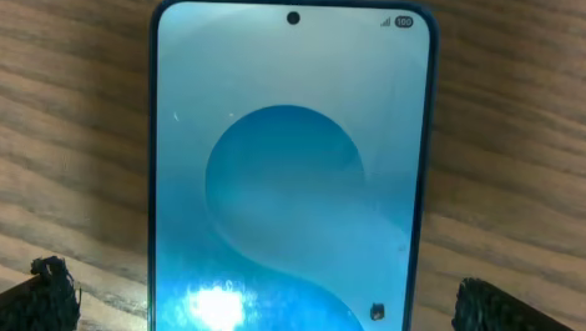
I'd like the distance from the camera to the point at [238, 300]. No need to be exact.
11 centimeters
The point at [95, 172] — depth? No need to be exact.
12 centimeters
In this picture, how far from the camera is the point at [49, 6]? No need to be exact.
11 centimeters
